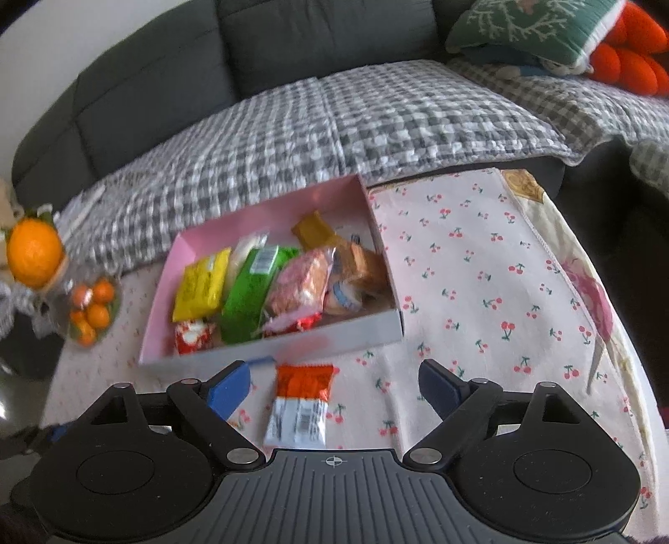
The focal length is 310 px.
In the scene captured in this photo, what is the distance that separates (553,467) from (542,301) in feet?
0.77

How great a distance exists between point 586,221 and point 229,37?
37.30 inches

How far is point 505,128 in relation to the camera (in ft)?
1.11

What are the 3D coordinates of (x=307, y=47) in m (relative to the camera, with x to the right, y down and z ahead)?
(-0.067, -0.593, 0.599)

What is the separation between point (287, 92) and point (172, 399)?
0.73 meters

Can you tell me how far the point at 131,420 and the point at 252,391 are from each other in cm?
20.8

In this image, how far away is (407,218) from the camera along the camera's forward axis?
0.34 meters

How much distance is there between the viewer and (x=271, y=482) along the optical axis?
49 mm

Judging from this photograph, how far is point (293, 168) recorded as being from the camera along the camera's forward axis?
37.9 centimetres

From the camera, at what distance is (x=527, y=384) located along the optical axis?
0.647 feet

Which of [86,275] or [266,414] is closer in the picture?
[266,414]

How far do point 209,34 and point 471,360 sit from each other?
979 millimetres

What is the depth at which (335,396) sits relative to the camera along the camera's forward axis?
24.0cm

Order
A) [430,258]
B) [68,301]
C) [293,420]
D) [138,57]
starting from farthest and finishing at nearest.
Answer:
[138,57], [68,301], [430,258], [293,420]

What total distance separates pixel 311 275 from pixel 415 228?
149mm

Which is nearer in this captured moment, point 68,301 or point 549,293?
point 549,293

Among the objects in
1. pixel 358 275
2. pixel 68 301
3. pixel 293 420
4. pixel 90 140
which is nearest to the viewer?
pixel 293 420

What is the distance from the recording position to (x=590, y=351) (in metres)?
0.19

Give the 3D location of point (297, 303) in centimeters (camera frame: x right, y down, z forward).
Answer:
(-2.7, 1.0, 22.3)

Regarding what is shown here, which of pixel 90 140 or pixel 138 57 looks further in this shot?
pixel 90 140

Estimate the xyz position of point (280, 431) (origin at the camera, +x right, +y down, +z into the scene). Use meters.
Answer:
(-0.042, 0.110, 0.223)

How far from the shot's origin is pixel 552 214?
0.28 meters

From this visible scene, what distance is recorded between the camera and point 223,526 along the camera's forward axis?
0.04m
